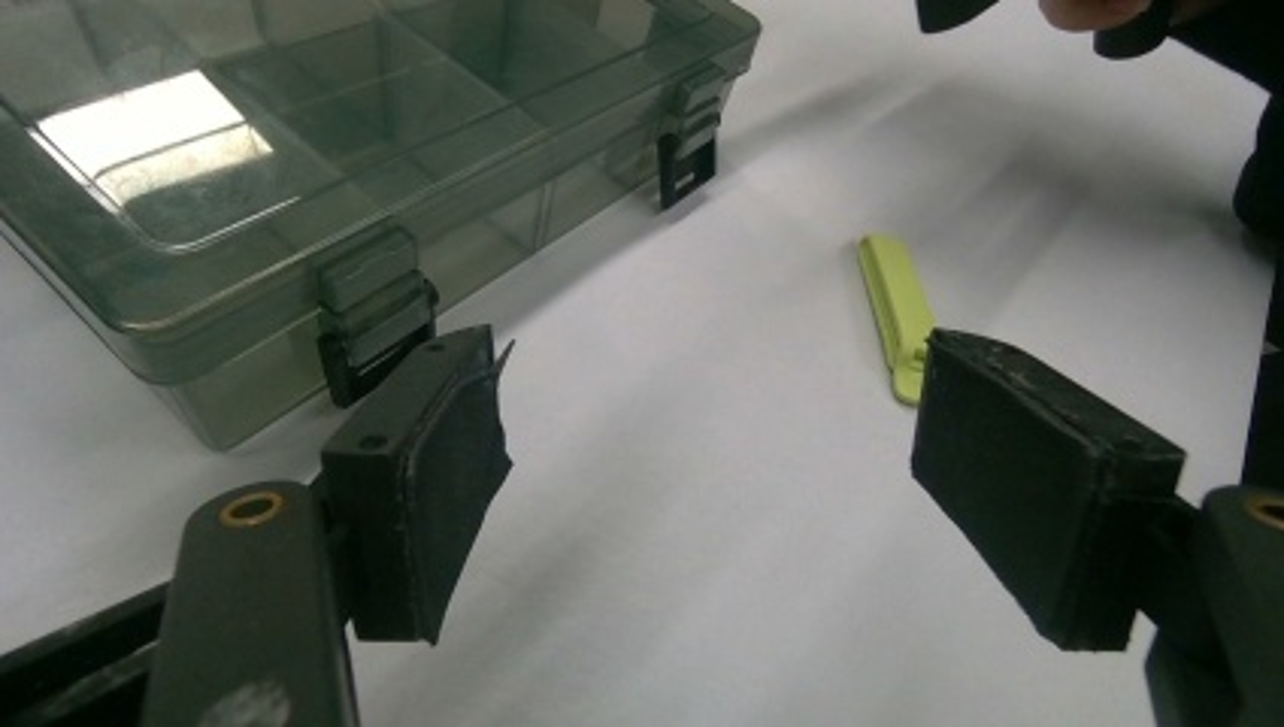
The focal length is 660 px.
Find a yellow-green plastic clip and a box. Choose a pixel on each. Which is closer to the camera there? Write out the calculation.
Yellow-green plastic clip: pixel (903, 313), depth: about 20.2 cm
Box: pixel (280, 156), depth: about 13.6 cm
Compare the depths: 13.6 < 20.2
Answer: box
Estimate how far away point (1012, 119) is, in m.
0.322
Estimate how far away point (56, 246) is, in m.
0.110
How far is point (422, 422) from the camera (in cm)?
7.3
